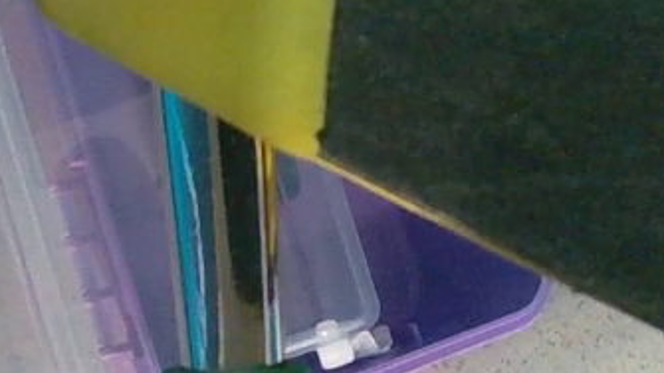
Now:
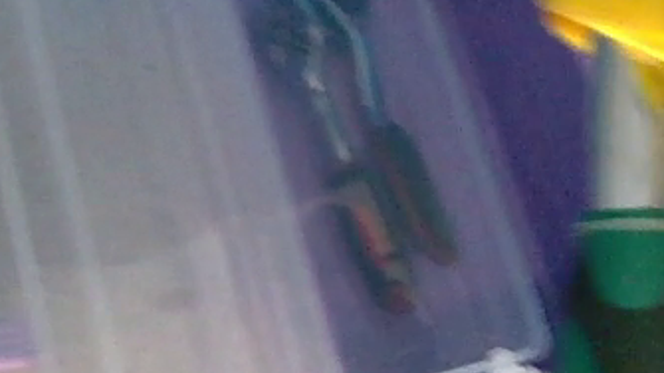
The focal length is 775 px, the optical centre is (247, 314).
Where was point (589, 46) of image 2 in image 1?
moved
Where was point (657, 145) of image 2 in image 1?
moved
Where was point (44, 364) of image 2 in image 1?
out of view
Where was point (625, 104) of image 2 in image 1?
moved
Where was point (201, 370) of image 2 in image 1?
[4, 330]
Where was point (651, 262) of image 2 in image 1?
moved
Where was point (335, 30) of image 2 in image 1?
out of view
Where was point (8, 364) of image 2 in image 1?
out of view
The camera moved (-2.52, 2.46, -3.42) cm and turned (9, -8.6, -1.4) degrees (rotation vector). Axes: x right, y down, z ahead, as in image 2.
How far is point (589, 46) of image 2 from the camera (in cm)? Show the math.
Same point in image 1: it moved, so can't triangulate
Depth by eye: about 13.9 cm
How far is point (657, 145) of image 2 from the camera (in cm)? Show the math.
Same point in image 1: it moved, so can't triangulate
Depth by eye: about 13.6 cm
